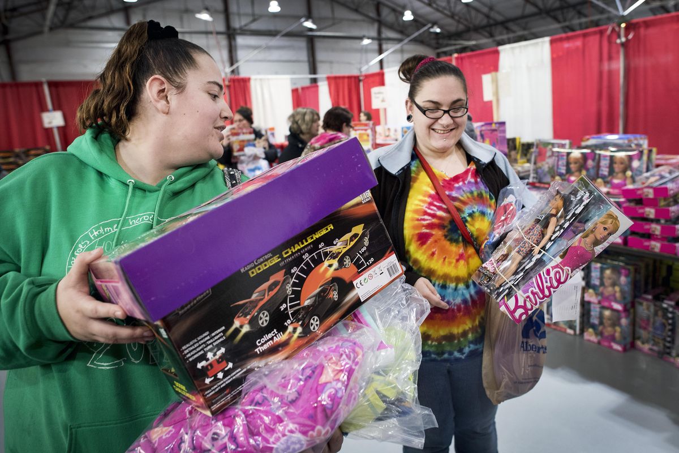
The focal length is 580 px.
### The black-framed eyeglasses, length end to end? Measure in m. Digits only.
0.13

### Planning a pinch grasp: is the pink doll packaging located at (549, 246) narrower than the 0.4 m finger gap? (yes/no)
Yes.

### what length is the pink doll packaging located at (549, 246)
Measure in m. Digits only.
0.32

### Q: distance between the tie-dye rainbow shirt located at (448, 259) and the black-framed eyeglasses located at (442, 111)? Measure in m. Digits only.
0.38

